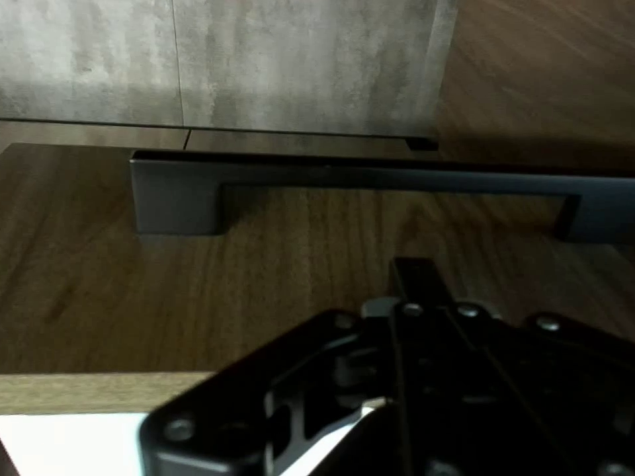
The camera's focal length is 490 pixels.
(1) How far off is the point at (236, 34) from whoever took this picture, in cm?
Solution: 86.5 cm.
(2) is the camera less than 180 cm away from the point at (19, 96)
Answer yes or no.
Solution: Yes.
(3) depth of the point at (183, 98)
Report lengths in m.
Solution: 0.924 m.
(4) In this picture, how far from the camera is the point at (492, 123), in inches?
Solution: 25.1 in.
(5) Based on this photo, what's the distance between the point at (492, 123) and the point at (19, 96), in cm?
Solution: 82.9 cm.
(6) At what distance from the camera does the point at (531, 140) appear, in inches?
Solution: 21.3 in.
